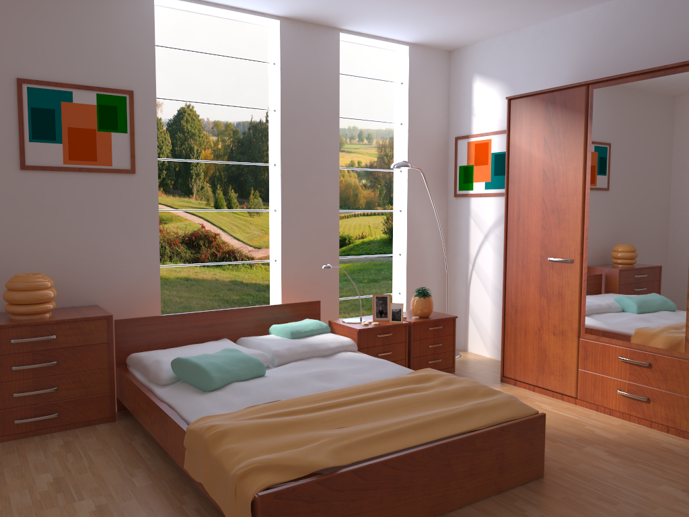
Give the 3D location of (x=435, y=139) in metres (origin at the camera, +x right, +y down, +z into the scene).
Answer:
(0.79, -1.03, 5.16)

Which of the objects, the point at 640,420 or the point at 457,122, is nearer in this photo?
the point at 640,420

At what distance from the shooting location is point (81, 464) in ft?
9.33

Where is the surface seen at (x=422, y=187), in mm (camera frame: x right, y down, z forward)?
(672, -609, 5115)

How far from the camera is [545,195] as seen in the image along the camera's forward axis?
387 centimetres

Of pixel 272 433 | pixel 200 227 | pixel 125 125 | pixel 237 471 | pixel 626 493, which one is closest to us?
pixel 237 471

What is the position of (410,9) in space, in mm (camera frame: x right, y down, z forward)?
(457, -1714, 4114)

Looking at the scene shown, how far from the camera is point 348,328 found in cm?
405

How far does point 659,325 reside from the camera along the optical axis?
3.28 m

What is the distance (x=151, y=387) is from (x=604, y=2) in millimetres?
3711

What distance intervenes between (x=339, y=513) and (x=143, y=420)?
1416mm

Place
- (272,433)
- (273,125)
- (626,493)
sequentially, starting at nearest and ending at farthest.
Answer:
1. (272,433)
2. (626,493)
3. (273,125)

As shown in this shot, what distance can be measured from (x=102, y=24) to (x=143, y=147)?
0.76 meters

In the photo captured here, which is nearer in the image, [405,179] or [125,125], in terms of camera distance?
[125,125]

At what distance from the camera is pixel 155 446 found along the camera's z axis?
307 cm

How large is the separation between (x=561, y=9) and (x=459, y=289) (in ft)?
7.64

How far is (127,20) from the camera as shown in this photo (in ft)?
12.1

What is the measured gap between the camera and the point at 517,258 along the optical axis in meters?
4.08

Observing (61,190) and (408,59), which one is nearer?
(61,190)

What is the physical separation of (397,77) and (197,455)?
3694mm

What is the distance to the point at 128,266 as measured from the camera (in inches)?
150

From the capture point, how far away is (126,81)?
3.72 meters

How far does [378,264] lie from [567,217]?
3380 mm
